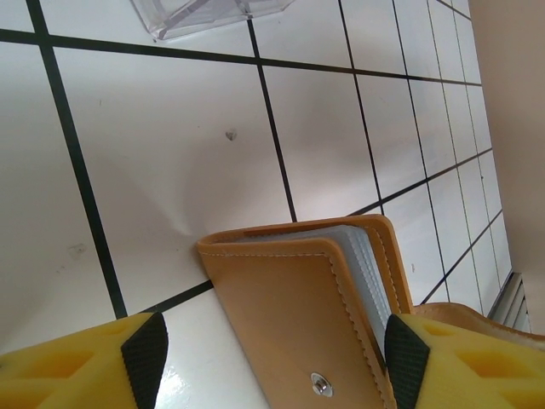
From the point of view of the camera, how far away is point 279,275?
10.4 cm

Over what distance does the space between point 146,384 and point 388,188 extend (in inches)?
9.17

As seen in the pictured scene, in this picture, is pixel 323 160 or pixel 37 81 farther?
pixel 323 160

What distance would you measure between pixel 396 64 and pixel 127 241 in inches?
11.13

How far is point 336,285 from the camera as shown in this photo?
8.9 centimetres

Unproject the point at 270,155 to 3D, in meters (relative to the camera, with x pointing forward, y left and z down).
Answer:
(0.179, 0.000, -0.027)

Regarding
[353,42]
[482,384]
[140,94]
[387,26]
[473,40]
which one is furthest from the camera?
[473,40]

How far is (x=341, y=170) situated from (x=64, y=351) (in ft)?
0.615

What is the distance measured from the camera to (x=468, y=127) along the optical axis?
451 millimetres

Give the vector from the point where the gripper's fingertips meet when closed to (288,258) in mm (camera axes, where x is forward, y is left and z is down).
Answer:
(4, -4, -19)

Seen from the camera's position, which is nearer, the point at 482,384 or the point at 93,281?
the point at 482,384

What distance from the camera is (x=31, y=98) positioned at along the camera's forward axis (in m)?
0.106

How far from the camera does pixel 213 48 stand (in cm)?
15.9

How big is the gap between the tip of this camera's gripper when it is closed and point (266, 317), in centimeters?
2.9

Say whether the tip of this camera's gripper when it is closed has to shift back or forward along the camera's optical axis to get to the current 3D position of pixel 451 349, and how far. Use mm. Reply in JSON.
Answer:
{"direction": "back", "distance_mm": 25}

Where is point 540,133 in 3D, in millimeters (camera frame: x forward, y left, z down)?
(527, -426, -116)

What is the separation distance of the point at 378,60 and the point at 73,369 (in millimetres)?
291

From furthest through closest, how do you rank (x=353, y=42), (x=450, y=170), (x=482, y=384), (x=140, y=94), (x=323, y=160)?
(x=450, y=170) > (x=353, y=42) > (x=323, y=160) > (x=140, y=94) > (x=482, y=384)

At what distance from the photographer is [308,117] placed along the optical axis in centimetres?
20.5

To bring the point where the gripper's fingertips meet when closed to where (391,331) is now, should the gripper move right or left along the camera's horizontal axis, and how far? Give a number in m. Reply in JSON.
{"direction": "right", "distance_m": 0.030}

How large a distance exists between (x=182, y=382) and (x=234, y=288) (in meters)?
0.044

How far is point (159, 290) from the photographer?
0.426 feet

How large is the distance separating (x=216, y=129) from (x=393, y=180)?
0.577 ft

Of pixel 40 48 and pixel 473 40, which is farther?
pixel 473 40

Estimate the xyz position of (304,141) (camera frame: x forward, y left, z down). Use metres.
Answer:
(0.200, -0.020, -0.038)

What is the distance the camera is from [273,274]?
0.106 m

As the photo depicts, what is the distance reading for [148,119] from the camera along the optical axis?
0.133m
